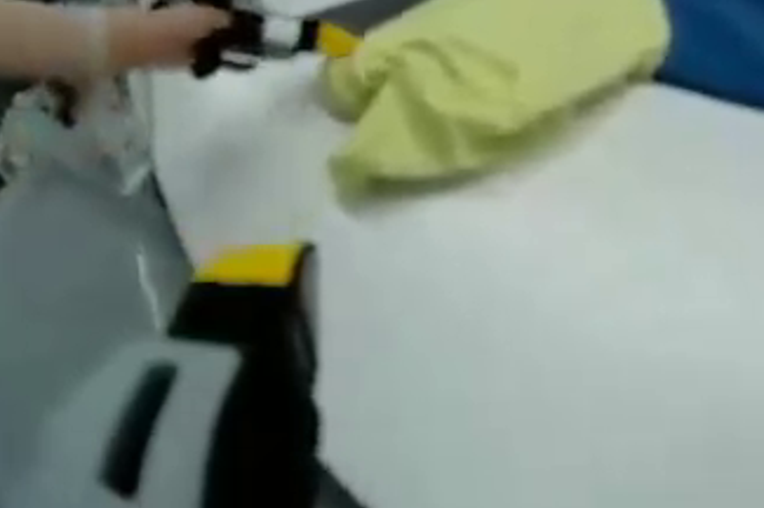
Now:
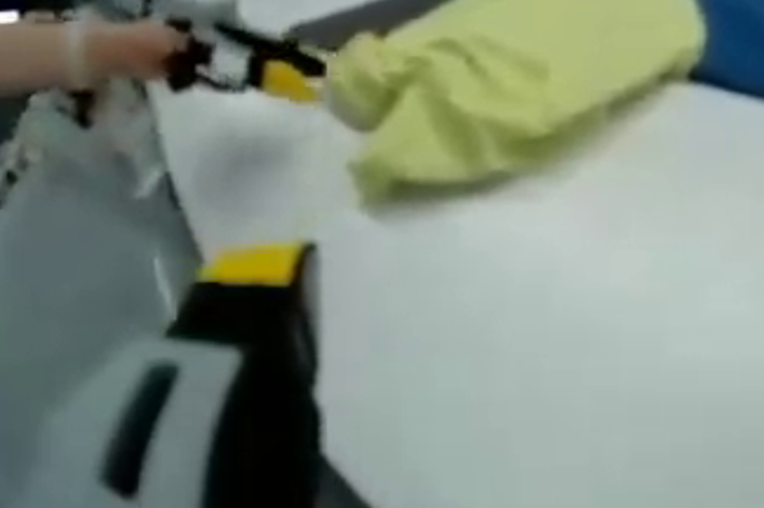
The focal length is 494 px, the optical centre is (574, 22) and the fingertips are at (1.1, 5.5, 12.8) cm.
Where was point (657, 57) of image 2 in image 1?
[622, 58]
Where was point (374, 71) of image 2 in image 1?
[358, 67]
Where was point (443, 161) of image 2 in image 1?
[416, 157]
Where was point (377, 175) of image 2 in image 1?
[355, 171]
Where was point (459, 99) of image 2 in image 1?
[432, 99]
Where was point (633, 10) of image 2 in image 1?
[602, 12]
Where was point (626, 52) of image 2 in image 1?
[593, 53]
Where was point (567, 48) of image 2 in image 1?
[537, 49]
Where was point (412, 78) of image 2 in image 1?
[388, 77]
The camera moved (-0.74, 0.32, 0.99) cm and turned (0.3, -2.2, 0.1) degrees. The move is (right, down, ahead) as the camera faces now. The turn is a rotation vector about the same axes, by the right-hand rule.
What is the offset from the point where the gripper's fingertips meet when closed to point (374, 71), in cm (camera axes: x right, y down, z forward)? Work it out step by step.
In image 1: (358, 67)
Lens distortion: too large to triangulate
Depth by eye ~ 34.2 cm
Right of the camera ~ -14.7 cm
Down from the camera ~ 3.6 cm
From the fingertips = (right, down, depth) - fingertips = (-14.7, 3.6, 34.2) - (1.1, 5.5, 12.8) = (-15.8, -1.9, 21.4) cm
Is that point where the fingertips would close? no
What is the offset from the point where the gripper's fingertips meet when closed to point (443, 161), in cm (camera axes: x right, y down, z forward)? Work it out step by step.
In image 1: (416, 157)
Lens distortion: small
Without the rotation = (416, 157) rotated by (-0.3, 2.2, -0.1) degrees = (437, 158)
Disparity in x = 437 - 443 = -6 px, too small to triangulate
Depth by eye ~ 26.8 cm
Right of the camera ~ -7.5 cm
Down from the camera ~ 7.9 cm
From the fingertips = (right, down, depth) - fingertips = (-7.5, 7.9, 26.8) - (1.1, 5.5, 12.8) = (-8.6, 2.4, 14.0) cm
Is that point where the fingertips would close? no
